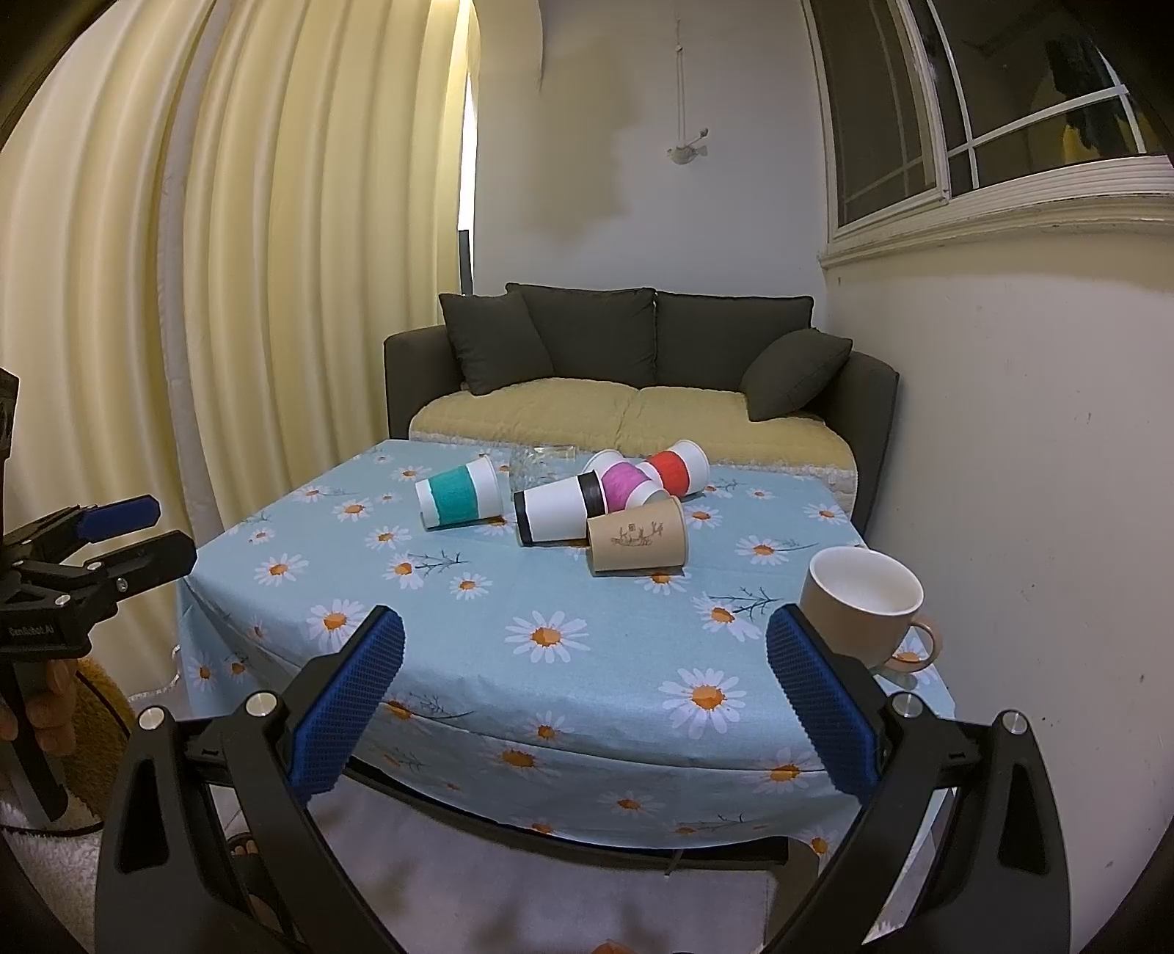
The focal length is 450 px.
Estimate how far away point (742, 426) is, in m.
1.037
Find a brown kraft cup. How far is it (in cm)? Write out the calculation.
Pixel: (637, 544)
Endpoints: (588, 538), (686, 531)
Apparent span = sqrt((686 - 588)^2 + (538 - 531)^2) = 98 px
Physical span ≈ 9.0 cm
Distance from the camera = focal length * physical span / apparent span = 450 * 9.0 / 98 = 41.3 cm
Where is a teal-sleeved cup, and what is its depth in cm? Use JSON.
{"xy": [461, 492], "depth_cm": 49.4}
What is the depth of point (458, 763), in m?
0.336
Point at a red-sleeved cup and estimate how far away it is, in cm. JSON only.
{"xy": [676, 468], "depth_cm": 56.1}
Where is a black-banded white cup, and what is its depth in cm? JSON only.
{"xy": [562, 507], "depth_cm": 46.0}
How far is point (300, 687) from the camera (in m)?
0.073
